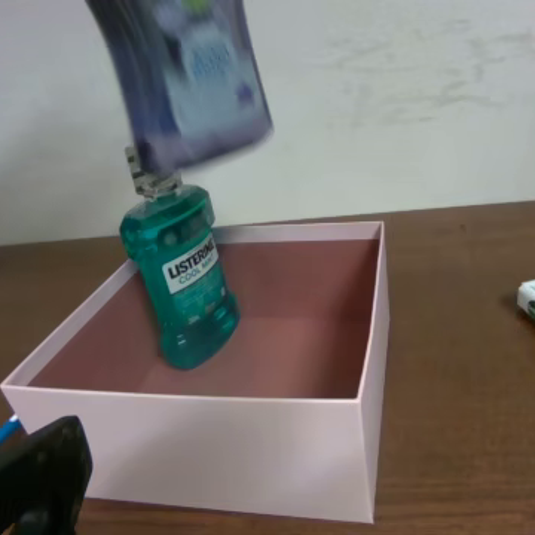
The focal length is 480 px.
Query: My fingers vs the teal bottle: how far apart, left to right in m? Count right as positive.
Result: -0.108
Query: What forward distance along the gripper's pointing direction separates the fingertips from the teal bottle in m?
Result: 0.244
